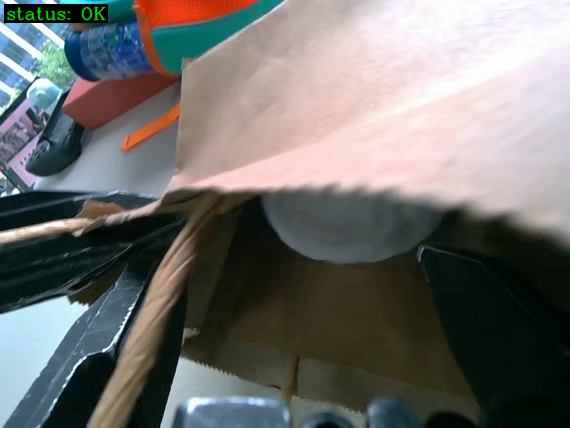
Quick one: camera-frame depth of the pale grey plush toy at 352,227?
4.1 inches
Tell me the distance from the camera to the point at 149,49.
11.6 inches
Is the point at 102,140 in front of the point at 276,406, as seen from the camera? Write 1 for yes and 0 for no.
0
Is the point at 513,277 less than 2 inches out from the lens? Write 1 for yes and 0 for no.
0
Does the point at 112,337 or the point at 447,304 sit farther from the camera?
The point at 447,304
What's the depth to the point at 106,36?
13.0 inches
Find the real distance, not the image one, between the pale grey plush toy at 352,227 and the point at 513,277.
1.7 inches
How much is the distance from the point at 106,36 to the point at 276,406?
14.8 inches
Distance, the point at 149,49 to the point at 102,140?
10.0 inches
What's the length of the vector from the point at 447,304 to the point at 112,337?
3.1 inches
